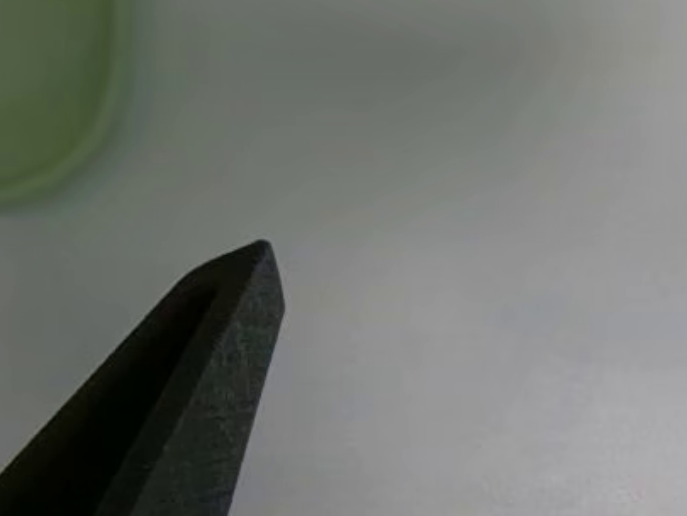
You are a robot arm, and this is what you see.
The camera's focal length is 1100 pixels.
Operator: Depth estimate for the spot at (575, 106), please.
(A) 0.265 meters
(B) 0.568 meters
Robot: (A)
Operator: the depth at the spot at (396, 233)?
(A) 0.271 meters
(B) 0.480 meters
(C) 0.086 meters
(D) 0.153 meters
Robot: (A)
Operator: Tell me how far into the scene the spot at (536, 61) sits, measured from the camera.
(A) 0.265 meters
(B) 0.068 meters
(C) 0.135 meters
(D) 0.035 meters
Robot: (A)
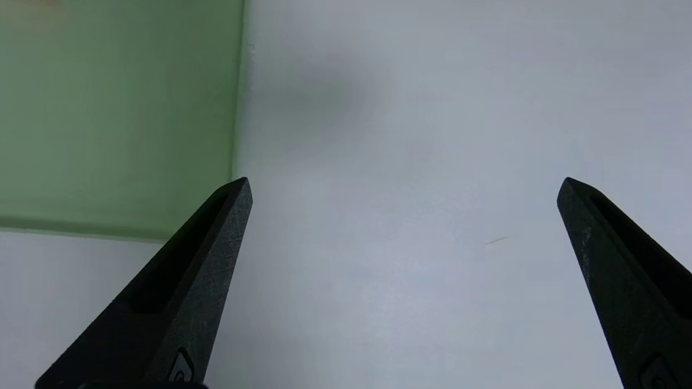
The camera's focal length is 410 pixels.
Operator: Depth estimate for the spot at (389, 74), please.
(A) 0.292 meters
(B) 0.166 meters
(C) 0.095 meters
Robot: (A)
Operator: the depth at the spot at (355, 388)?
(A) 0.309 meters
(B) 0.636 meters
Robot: (A)
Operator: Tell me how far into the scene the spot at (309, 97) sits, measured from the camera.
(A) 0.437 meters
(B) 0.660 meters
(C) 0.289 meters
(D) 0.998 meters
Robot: (C)
